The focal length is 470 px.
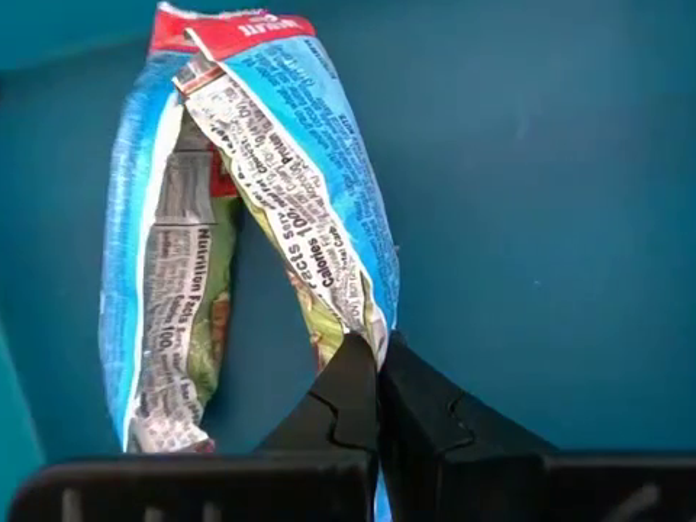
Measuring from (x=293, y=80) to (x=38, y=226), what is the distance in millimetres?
104

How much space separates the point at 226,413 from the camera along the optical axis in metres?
0.15

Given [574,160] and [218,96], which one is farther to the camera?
[574,160]

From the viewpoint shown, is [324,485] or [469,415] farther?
[469,415]

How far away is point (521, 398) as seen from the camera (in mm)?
151

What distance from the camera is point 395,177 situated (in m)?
0.14

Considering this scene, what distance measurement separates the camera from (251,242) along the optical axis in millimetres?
140

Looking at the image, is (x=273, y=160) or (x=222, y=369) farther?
(x=222, y=369)

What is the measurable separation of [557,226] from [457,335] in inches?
1.71

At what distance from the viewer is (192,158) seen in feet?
0.37

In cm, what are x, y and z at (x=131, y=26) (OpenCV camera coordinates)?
(-6.2, -6.7, 13.0)

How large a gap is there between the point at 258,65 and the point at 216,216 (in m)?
0.05

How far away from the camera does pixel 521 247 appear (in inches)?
5.61

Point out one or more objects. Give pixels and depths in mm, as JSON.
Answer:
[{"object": "blue-and-white foil granola bar", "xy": [284, 174], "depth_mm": 93}]

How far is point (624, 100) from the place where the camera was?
5.23 inches

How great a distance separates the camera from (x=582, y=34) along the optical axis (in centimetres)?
13.0

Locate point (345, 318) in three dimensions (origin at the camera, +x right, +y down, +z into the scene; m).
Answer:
(-0.001, 0.011, 0.094)

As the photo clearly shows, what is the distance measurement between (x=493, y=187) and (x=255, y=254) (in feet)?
0.24
